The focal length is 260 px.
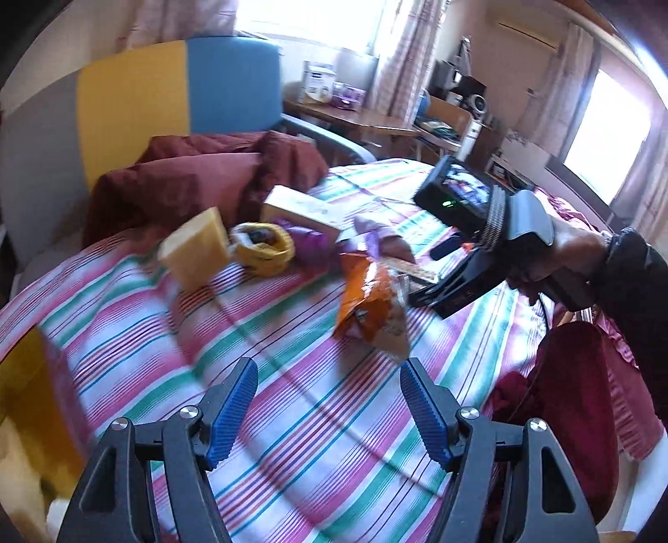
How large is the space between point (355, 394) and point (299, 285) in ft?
0.45

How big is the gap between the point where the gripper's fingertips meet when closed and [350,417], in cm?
10.1

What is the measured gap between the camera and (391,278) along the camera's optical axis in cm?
24.1

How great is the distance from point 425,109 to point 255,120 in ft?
5.20

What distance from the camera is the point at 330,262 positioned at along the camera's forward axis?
0.32 meters

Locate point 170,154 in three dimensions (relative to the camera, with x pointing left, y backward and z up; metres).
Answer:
(0.385, -0.477, 0.335)

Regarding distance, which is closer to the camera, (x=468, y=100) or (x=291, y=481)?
(x=291, y=481)

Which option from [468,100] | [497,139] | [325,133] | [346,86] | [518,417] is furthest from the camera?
[497,139]

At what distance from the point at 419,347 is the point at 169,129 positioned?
2.945 ft

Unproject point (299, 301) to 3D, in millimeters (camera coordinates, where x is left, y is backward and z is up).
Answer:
(31, -276, -10)

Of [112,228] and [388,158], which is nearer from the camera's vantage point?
[112,228]

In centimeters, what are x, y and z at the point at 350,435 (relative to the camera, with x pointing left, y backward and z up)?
(-1.8, -18.8, -11.9)

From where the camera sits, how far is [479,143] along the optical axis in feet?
6.85

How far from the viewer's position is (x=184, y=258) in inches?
8.62

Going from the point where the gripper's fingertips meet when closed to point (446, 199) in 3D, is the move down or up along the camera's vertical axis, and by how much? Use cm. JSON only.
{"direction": "up", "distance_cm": 10.7}

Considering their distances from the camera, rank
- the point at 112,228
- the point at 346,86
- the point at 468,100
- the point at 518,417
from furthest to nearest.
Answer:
the point at 468,100 > the point at 346,86 > the point at 112,228 > the point at 518,417

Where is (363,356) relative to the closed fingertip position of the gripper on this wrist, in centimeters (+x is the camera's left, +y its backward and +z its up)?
(-3.4, -11.3, -2.9)

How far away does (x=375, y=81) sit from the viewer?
1.21 meters

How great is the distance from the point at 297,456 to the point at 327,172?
490mm

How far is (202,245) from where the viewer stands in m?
0.22

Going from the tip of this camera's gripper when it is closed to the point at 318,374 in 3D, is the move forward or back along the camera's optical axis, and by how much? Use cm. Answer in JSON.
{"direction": "forward", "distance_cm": 9.2}

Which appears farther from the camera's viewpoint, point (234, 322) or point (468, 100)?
point (468, 100)

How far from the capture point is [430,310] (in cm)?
30.5

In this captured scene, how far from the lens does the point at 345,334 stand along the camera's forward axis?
254 millimetres

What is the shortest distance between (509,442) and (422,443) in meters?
0.16

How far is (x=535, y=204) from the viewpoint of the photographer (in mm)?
170

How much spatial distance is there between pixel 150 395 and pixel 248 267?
0.545 feet
